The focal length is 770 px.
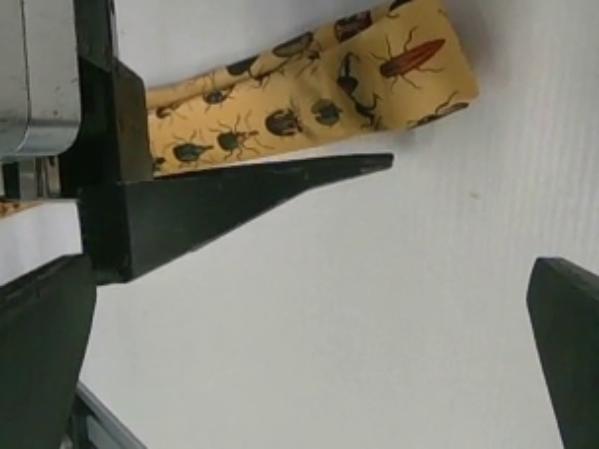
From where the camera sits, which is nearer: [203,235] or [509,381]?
[203,235]

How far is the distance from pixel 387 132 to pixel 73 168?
12.4 centimetres

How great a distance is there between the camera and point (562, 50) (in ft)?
0.739

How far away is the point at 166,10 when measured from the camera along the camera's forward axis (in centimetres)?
37.0

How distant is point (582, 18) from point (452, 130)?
0.198 ft

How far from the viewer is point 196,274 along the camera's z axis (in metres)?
0.413

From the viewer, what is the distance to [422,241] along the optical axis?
28.8 centimetres

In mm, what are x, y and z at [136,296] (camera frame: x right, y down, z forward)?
(-98, 43, 472)

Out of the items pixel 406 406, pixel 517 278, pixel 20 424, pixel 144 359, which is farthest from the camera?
pixel 144 359

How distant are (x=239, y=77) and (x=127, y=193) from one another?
16.4 cm

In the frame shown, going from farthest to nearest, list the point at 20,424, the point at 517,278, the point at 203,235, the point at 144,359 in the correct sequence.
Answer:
the point at 144,359 → the point at 517,278 → the point at 203,235 → the point at 20,424

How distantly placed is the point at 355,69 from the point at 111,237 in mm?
113

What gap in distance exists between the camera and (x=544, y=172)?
24.2 centimetres

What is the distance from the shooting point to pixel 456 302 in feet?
0.930

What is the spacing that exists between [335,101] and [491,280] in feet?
0.270

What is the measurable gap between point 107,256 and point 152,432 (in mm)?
343

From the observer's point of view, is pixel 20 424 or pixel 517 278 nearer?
pixel 20 424

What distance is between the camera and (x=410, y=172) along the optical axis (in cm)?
28.3

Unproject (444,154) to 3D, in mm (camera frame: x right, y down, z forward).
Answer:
(49, -24, 269)

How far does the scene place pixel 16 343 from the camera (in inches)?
4.44

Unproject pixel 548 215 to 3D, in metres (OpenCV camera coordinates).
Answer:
(0.077, -0.002, 0.245)

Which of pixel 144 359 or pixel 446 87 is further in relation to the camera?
pixel 144 359

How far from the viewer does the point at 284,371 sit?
374 mm
